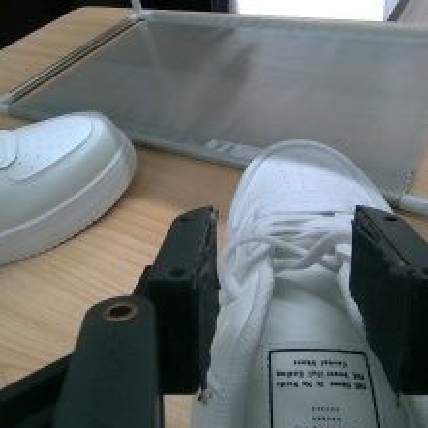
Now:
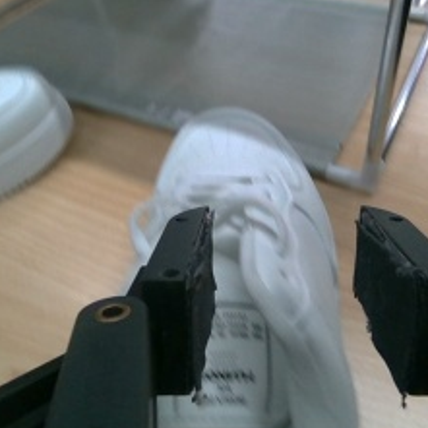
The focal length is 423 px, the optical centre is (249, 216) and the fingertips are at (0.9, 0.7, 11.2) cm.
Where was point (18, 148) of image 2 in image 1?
[87, 188]
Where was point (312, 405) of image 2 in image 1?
out of view
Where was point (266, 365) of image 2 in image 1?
[374, 419]
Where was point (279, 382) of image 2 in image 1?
out of view
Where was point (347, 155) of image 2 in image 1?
[421, 183]
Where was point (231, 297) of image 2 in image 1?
[329, 343]
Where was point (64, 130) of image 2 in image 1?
[129, 170]
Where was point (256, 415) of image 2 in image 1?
out of view
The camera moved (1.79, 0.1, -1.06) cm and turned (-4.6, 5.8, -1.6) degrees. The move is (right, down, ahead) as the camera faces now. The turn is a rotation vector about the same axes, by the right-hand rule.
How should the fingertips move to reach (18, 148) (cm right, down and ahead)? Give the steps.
Same point in image 1: (87, 188)
Lens distortion: small, but the point shifts too little to triangulate reliably
Depth by eye ≈ 29.6 cm
Right of the camera = (x - centre x) · depth / focal length = (18 - 249) · 29.6 / 423 = -16.2 cm
Down from the camera = (y - centre y) · depth / focal length = (148 - 216) · 29.6 / 423 = -4.8 cm
From the fingertips = (right, down, depth) - fingertips = (-16.2, -4.8, 29.6) - (0.9, 0.7, 11.2) = (-17.1, -5.5, 18.4) cm
Between the fingers? no
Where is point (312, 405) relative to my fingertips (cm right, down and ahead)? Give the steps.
Same point in image 1: out of view, so can't triangulate
Depth by eye ≈ 14.2 cm
Right of the camera = (x - centre x) · depth / focal length = (312 - 249) · 14.2 / 423 = 2.1 cm
Down from the camera = (y - centre y) · depth / focal length = (405 - 216) · 14.2 / 423 = 6.3 cm
From the fingertips = (right, down, depth) - fingertips = (2.1, 6.3, 14.2) - (0.9, 0.7, 11.2) = (1.2, 5.6, 3.0) cm
Between the fingers? no
